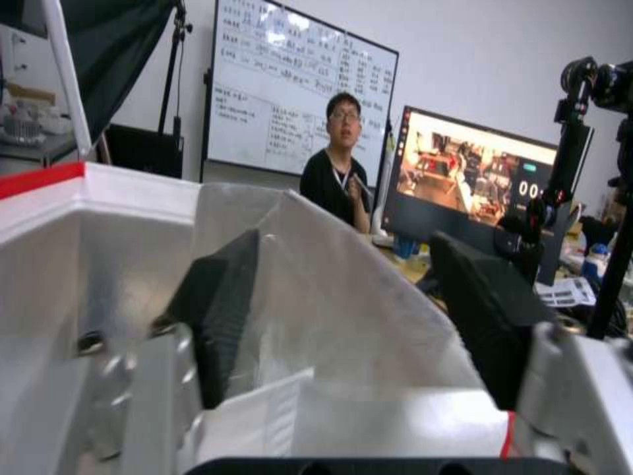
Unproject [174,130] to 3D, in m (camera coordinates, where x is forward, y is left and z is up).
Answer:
(2.391, 1.078, 0.609)

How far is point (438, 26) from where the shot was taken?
2961mm

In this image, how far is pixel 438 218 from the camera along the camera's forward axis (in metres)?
1.248

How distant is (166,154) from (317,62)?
132.7 cm

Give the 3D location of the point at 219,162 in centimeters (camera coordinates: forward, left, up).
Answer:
(253.6, 77.7, 45.4)

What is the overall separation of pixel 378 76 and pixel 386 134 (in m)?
0.405

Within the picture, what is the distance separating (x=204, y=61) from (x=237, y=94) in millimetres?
303

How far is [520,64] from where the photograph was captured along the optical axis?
3.283m

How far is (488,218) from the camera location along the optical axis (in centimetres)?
118.9

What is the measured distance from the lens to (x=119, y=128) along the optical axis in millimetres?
2349

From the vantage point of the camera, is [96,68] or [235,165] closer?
[96,68]

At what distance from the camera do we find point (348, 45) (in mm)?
2747

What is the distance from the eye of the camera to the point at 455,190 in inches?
47.88

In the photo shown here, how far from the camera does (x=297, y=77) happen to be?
103.34 inches

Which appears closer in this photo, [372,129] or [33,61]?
[33,61]

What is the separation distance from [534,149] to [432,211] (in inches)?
14.92

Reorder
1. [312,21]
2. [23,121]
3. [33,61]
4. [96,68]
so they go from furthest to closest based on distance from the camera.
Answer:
[312,21] > [33,61] > [23,121] > [96,68]

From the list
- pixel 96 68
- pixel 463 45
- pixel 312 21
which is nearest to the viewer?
pixel 96 68

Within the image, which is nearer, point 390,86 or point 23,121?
point 23,121

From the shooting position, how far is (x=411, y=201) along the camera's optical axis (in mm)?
1275

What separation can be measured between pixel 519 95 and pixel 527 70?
198mm

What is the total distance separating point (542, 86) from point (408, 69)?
1.641m

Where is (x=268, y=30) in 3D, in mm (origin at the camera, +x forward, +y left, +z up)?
(2448, 377, 1208)
